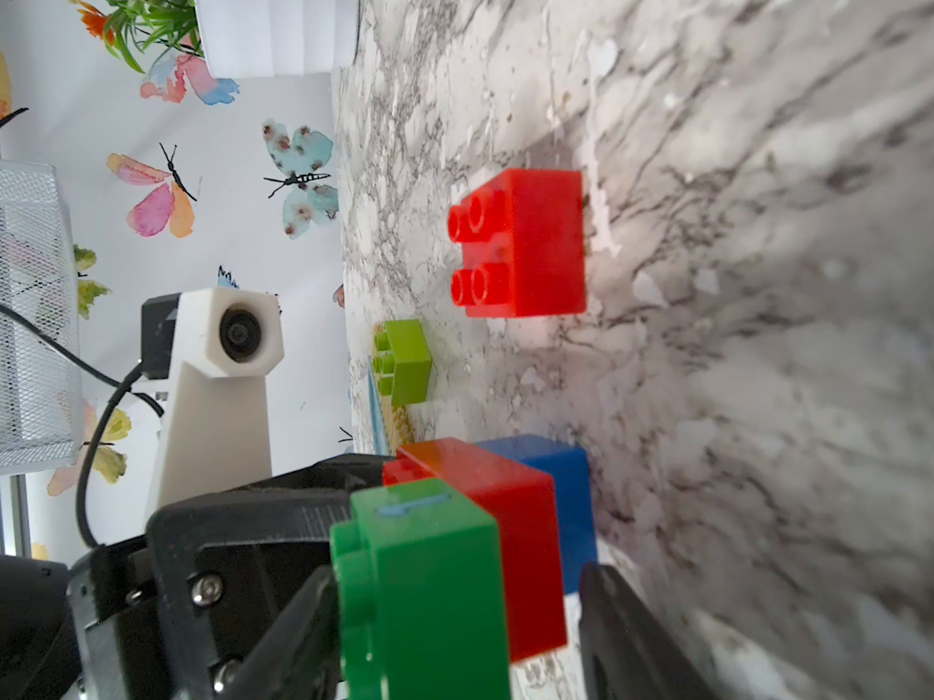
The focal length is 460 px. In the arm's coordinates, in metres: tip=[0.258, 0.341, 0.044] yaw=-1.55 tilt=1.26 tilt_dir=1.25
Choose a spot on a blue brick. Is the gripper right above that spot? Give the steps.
Blue brick: pixel (564, 461)
Where the gripper would land: (605, 561)
Offset right in the picture: about -0.011 m
Offset up in the picture: about 0.019 m
Picture right, in the arm's axes = (cos(yaw), sin(yaw)) = (cos(-1.55), sin(-1.55)) = (0.021, -1.000)
Picture up, in the arm's axes = (-sin(yaw), cos(yaw)) = (1.000, 0.021)
Move = offset right * picture right + offset up * picture up = -0.011 * (0.021, -1.000) + 0.019 * (1.000, 0.021) = (0.019, 0.011) m
Goal = tip + move = (0.258, 0.341) + (0.019, 0.011) = (0.277, 0.352) m
Length of the move = sqrt(0.019^2 + 0.011^2) = 0.022 m
Lined up (within 0.02 m)? 0.022 >= 0.02, so no
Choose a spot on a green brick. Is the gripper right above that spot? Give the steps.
Green brick: pixel (417, 561)
Where the gripper would land: (605, 561)
Offset right in the picture: about 0.020 m (measured parallel to the ground, though from here the point appears left of the landing spot)
Offset up in the picture: about 0.023 m
Picture right, in the arm's axes = (cos(yaw), sin(yaw)) = (cos(-1.55), sin(-1.55)) = (0.021, -1.000)
Picture up, in the arm's axes = (-sin(yaw), cos(yaw)) = (1.000, 0.021)
Move = offset right * picture right + offset up * picture up = 0.020 * (0.021, -1.000) + 0.023 * (1.000, 0.021) = (0.023, -0.020) m
Goal = tip + move = (0.258, 0.341) + (0.023, -0.020) = (0.281, 0.321) m
Length of the move = sqrt(0.023^2 + (-0.020)^2) = 0.030 m
Lined up (within 0.02 m)? 0.030 >= 0.02, so no
